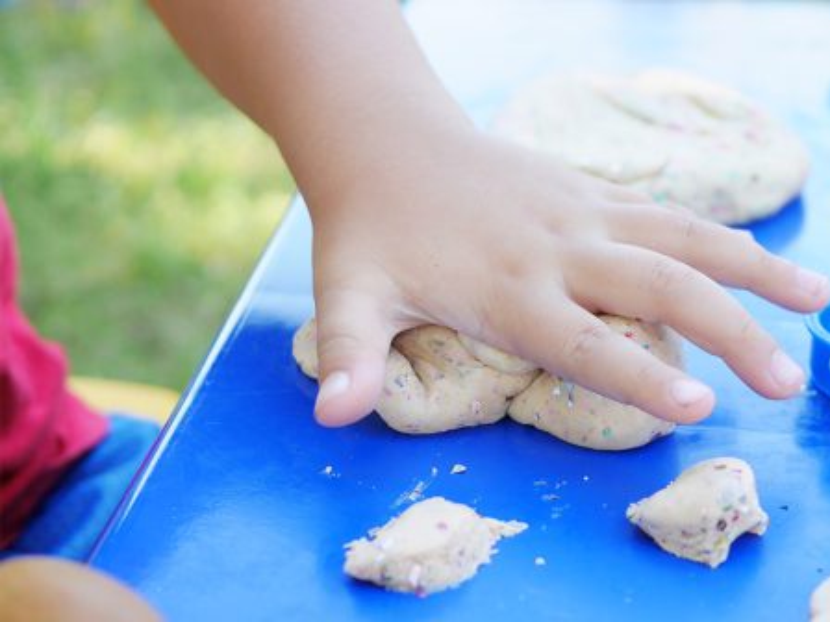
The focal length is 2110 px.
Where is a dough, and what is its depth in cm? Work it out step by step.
Location: (501, 387)
Edges: (297, 361), (671, 424)
Apparent size = sqrt((671 - 297)^2 + (424 - 361)^2) = 379 px
Physical size ≈ 8.5 cm
Depth = focal length * physical size / apparent size = 2110 * 8.5 / 379 = 47.3 cm
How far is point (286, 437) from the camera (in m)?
0.47
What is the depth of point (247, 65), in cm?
52.8
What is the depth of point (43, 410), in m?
0.60
